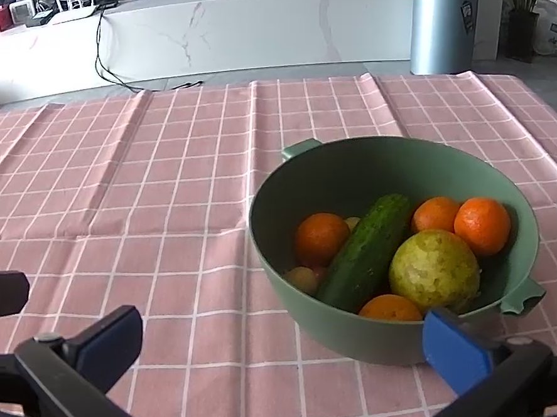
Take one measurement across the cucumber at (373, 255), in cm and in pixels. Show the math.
True size ≈ 3.5 cm
Opposite edges: (347, 238), (388, 265)
Size in the image = √((388 - 347)² + (265 - 238)²) = 49 px
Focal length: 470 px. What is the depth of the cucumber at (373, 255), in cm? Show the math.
Depth = focal length · true size / size in the image = 470 · 3.5 / 49 = 33.6 cm
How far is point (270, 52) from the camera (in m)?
1.825
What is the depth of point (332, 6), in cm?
173.1
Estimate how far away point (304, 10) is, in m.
1.736
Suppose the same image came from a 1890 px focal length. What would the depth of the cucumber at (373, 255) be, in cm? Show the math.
Depth = focal length · true size / size in the image = 1890 · 3.5 / 49 = 135.0 cm
